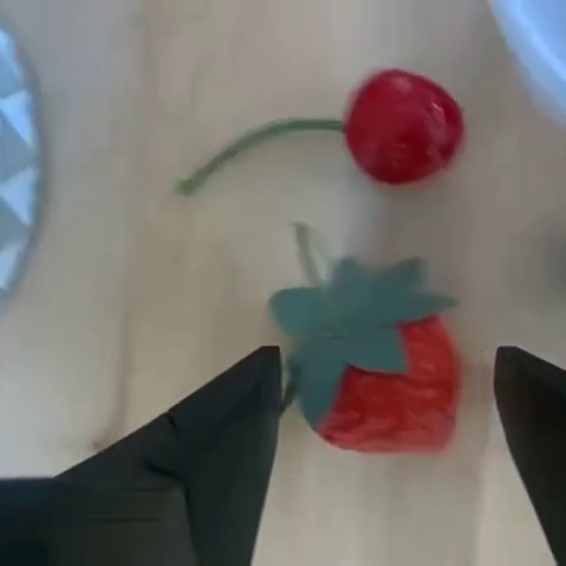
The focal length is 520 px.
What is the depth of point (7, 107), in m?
0.109
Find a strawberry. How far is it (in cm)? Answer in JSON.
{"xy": [374, 360], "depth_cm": 10.3}
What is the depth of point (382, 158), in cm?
10.1
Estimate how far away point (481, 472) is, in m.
0.118
